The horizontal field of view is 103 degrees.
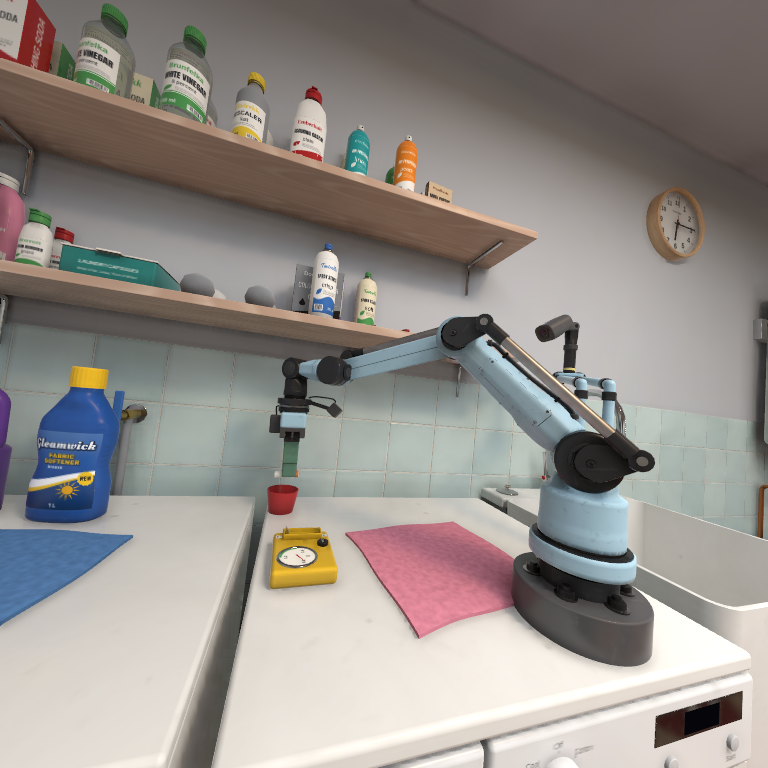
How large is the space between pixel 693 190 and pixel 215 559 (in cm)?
222.8

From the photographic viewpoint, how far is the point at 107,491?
54.7 centimetres

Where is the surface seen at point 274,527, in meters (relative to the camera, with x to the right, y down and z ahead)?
(-0.209, 0.274, 0.575)

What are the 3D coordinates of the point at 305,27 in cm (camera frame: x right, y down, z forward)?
(-22.9, -103.9, 87.8)

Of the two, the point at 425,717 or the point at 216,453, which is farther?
the point at 216,453

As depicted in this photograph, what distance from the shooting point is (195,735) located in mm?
310

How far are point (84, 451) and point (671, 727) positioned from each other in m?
0.880

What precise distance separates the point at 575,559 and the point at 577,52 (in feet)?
5.338

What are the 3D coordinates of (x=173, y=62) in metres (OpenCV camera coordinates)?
(-0.421, -0.643, 0.602)

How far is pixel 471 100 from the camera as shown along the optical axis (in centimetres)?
103.9

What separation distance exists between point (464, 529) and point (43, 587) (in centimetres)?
64.7

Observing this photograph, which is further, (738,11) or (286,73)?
(738,11)

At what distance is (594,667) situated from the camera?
32.3 centimetres

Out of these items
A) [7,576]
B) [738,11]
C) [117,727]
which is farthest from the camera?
[738,11]

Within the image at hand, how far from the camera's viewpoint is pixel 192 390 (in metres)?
0.766

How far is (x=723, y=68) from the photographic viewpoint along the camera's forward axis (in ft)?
3.523

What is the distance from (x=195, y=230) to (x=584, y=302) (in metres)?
1.326

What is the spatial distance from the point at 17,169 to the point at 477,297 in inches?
47.70

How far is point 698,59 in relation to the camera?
1055mm

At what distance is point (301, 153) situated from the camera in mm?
705

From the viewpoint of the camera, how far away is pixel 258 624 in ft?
1.098

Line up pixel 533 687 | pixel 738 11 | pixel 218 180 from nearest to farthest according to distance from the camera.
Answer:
1. pixel 533 687
2. pixel 218 180
3. pixel 738 11

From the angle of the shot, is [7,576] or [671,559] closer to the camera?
[7,576]
